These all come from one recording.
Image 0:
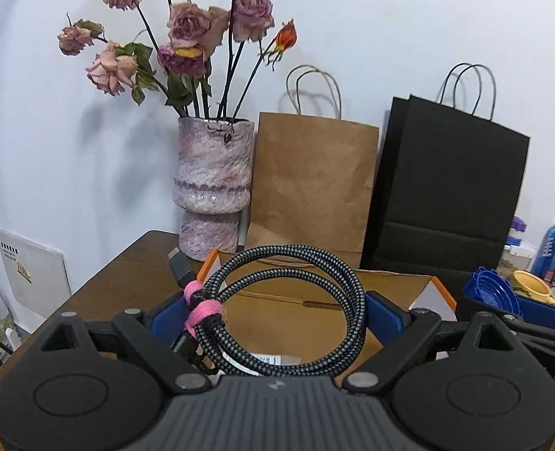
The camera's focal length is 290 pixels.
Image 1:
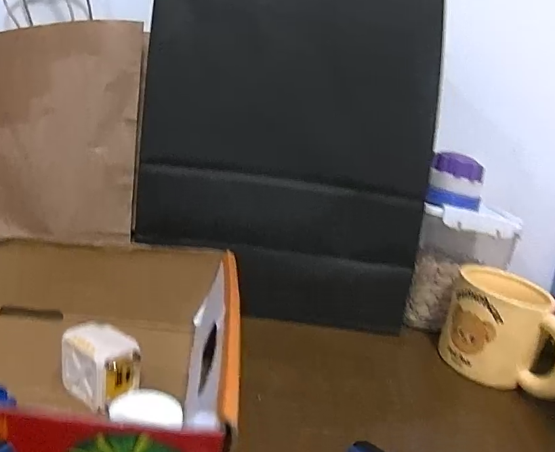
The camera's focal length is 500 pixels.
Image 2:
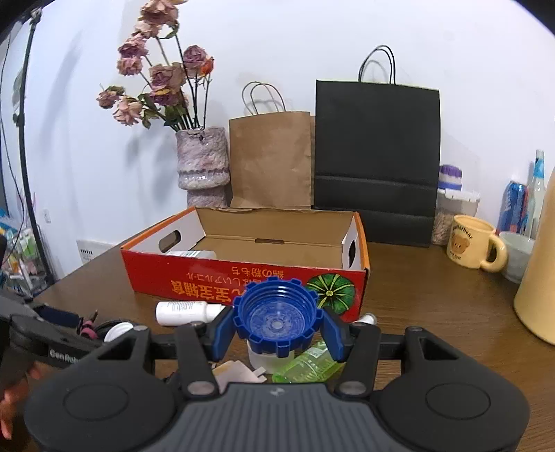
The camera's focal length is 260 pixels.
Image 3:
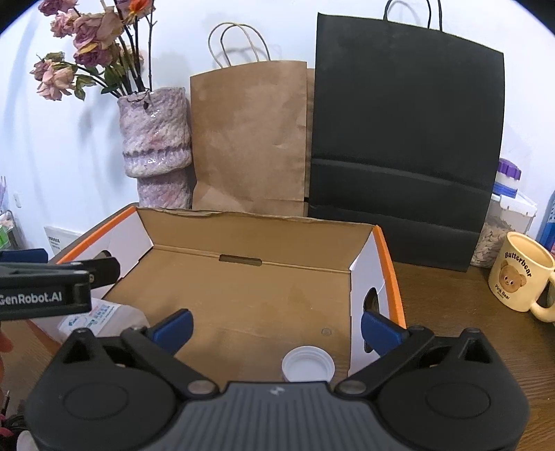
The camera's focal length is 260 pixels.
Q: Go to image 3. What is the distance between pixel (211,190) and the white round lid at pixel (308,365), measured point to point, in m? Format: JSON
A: {"result_m": 0.34}
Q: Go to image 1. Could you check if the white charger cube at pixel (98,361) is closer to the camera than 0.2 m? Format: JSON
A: {"result": false}
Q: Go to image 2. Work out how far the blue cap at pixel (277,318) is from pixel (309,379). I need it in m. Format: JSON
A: {"result_m": 0.08}
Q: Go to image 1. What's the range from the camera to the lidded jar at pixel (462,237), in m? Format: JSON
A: {"result_m": 0.45}
